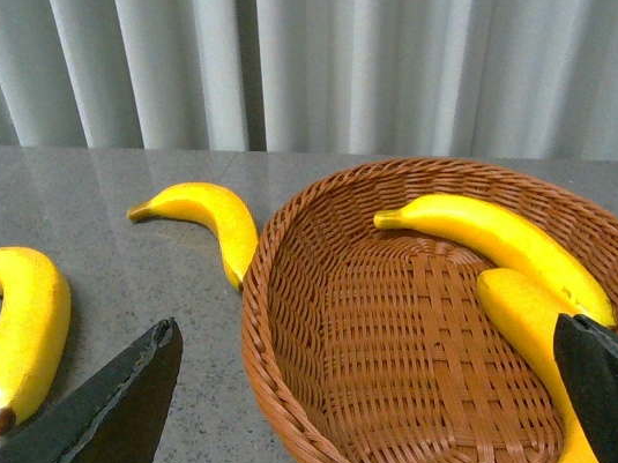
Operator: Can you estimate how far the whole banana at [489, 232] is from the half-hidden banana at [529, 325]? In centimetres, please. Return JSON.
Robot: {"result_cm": 10.4}
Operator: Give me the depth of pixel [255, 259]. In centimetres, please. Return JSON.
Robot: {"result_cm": 29.6}
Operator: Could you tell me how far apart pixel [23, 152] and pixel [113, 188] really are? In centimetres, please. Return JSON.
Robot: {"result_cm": 20.2}
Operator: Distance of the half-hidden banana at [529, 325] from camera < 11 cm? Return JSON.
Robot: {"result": false}
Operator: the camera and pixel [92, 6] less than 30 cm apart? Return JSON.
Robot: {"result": false}
